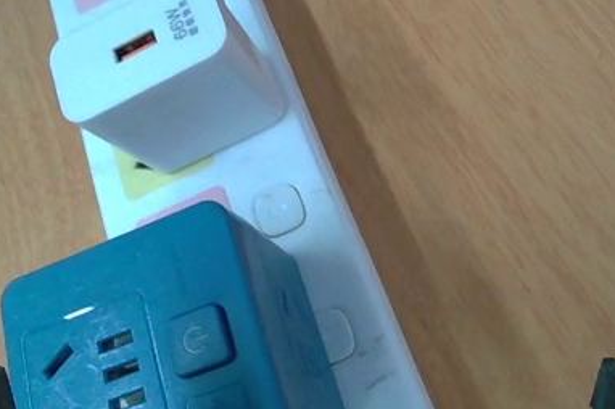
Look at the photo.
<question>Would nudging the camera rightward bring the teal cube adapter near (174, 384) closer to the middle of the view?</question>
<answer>no</answer>
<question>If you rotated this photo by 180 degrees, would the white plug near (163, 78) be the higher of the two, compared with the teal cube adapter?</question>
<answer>no</answer>
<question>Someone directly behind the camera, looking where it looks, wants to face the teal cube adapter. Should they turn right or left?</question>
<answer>left</answer>
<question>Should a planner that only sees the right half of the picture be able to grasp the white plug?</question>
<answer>no</answer>
